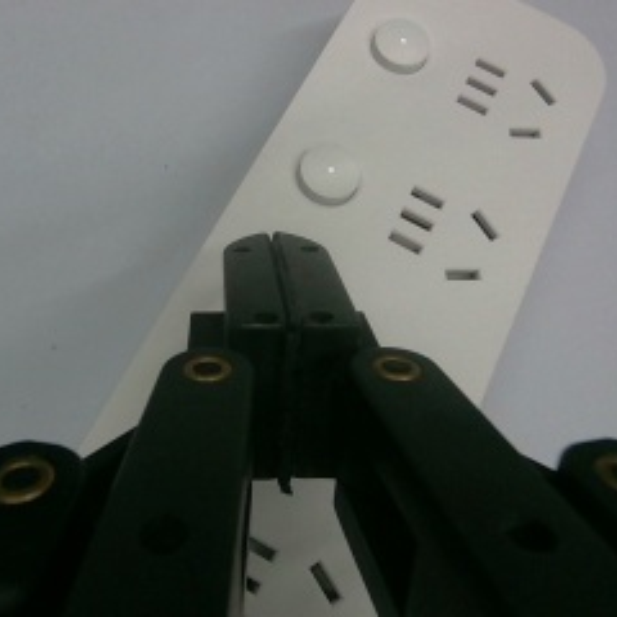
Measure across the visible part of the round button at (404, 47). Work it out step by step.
Actual span ≈ 1.4 cm
Edge pixels: (377, 34), (425, 58)
Span in pixels = √((425 − 377)² + (58 − 34)²) = 54 px
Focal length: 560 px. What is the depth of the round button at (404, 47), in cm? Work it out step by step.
Depth = focal length × actual span / span in pixels = 560 × 1.4 / 54 = 14.5 cm
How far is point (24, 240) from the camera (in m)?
0.152
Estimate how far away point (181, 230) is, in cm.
15.6
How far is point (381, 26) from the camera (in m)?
0.141
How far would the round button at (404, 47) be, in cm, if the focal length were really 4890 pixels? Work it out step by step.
Depth = focal length × actual span / span in pixels = 4890 × 1.4 / 54 = 126.8 cm
